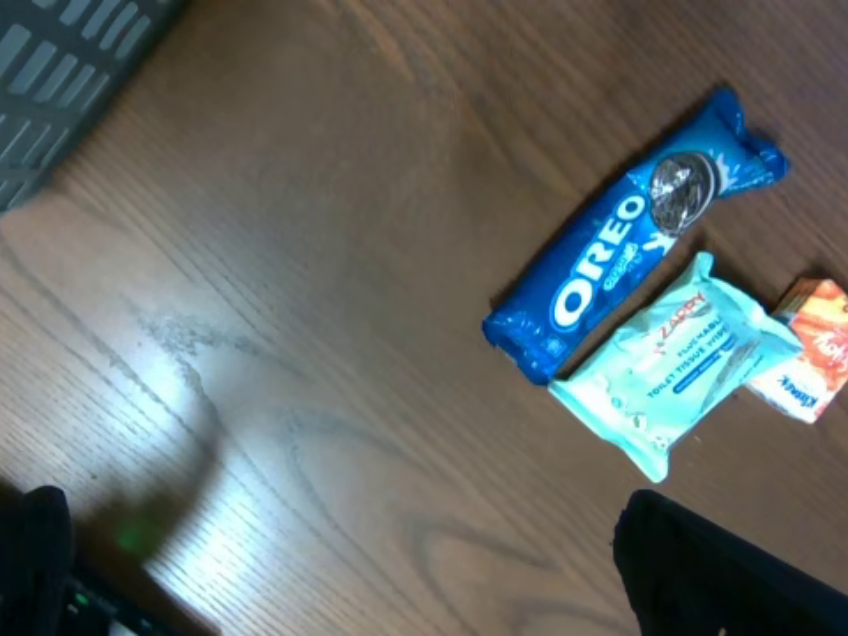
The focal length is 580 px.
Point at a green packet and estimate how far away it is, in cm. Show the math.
Position in the image: (702, 341)
Edges: (602, 437), (751, 298)
Size in pixels = √((751 − 602)² + (437 − 298)²) = 204 px
Actual size ≈ 11.4 cm
Distance = focal length × actual size / size in pixels = 580 × 11.4 / 204 = 32.4 cm
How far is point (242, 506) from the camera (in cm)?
38.5
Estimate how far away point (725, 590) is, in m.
0.071
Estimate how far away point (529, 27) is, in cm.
33.8
